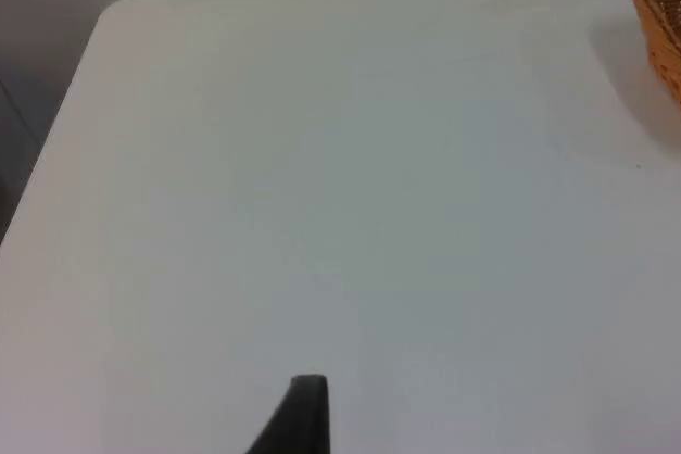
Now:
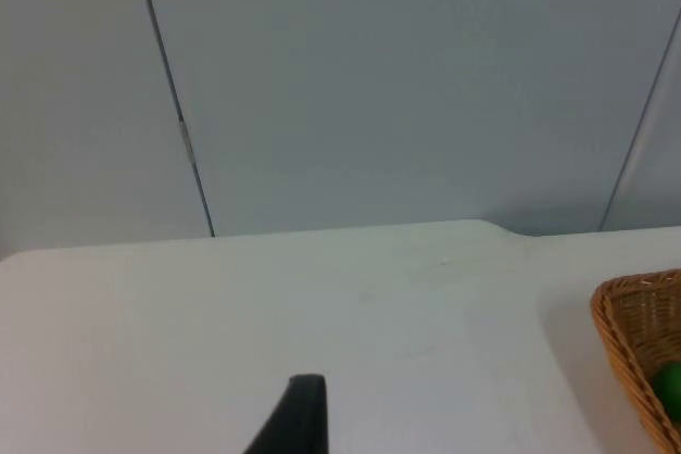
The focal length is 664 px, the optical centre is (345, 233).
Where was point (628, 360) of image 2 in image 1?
[662, 24]
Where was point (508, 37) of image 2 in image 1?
out of view
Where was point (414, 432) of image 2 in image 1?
[467, 105]
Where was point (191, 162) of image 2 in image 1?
out of view
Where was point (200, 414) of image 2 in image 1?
[284, 95]
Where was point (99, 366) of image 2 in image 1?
[199, 67]
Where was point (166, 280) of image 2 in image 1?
[253, 16]
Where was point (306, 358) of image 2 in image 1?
[374, 62]
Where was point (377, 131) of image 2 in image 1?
out of view
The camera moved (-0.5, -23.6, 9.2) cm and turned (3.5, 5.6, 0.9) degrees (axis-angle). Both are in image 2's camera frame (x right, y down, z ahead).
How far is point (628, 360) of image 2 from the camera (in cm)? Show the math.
In image 1: (662, 24)
Lens distortion: small
Corrected for the turn = (662, 24) rotated by (-3.5, -5.6, -0.9) degrees = (578, 71)
Parallax in y = 71 - 360 = -289 px
Pixels from centre = 71 - 233 = -162 px
Depth = (focal length * move down - pixels from centre * move ahead) / parallax = (664 * (-23.6) - (-162) * 9.2) / (-289) = (-15670.4 - (-1490.4)) / (-289) = -14180 / (-289) = 49.1 cm
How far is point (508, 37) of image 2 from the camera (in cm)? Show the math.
In image 1: out of view, so can't triangulate
Estimated depth: about 53.5 cm
